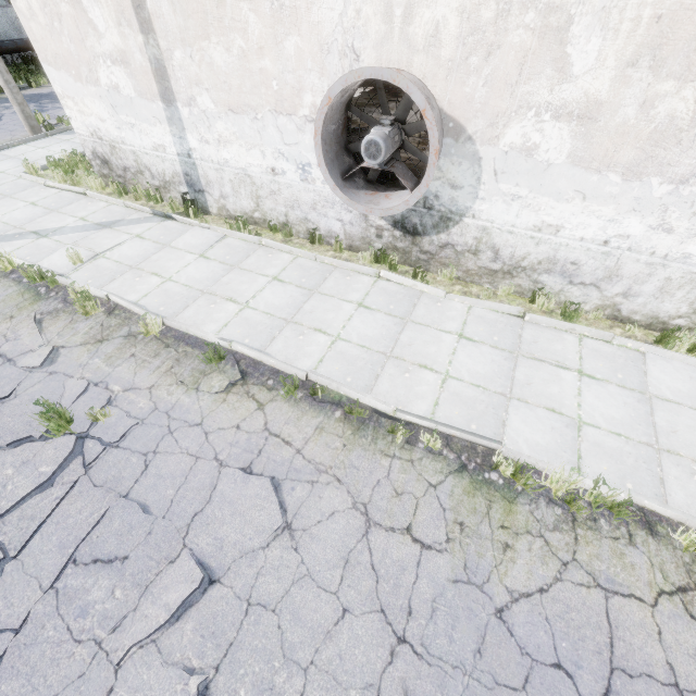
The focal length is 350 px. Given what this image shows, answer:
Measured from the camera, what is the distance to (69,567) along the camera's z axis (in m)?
3.74

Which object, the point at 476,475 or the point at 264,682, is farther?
the point at 476,475

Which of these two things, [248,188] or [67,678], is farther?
[248,188]

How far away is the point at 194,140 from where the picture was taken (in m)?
8.05

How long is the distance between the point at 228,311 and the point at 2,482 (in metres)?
3.93

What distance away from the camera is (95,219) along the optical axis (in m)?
9.14

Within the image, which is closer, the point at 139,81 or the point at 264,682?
the point at 264,682

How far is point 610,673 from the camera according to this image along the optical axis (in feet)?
10.8

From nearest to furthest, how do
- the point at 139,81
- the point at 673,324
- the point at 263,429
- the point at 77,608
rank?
1. the point at 77,608
2. the point at 263,429
3. the point at 673,324
4. the point at 139,81

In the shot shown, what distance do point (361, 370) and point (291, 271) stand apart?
124 inches

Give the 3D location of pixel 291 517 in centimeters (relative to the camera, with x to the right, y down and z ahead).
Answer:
(-67, 204, 419)

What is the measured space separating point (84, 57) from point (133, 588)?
418 inches

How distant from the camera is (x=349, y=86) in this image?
5602 mm

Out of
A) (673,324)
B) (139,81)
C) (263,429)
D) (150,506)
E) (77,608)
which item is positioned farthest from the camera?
(139,81)

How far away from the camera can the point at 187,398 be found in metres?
5.34

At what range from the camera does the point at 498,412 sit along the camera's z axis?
17.2 feet

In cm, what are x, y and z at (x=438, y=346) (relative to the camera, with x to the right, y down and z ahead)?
(161, -3, 616)

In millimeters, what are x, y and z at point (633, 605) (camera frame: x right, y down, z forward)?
(2988, 2692, 3643)

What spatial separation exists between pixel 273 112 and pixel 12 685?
8635mm

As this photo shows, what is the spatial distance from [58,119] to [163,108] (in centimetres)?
1140

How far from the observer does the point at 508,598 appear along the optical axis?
3.67 m

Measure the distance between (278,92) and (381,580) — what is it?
26.1ft

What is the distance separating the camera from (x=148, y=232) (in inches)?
343
